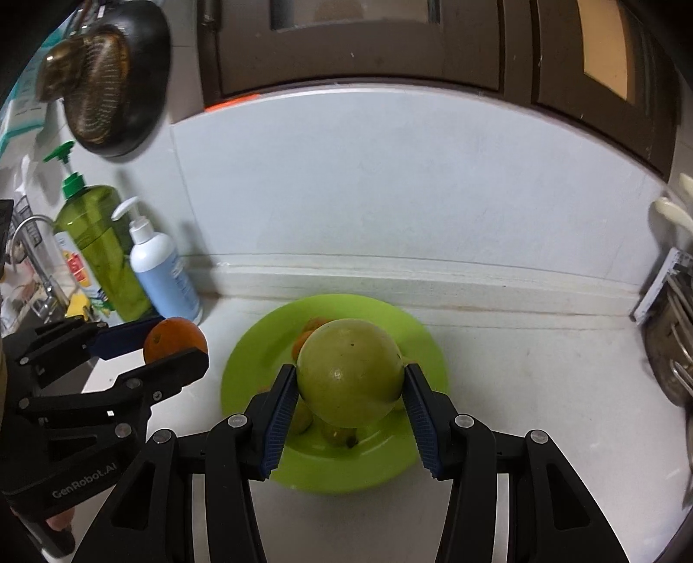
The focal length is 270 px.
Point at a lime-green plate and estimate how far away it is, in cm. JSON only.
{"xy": [314, 466], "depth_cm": 18.6}
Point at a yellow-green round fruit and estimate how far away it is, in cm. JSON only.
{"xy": [350, 364], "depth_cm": 9.8}
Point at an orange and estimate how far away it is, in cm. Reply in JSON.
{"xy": [174, 335], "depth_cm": 12.1}
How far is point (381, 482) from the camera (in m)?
0.169
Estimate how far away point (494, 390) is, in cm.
23.8
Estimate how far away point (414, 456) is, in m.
0.182
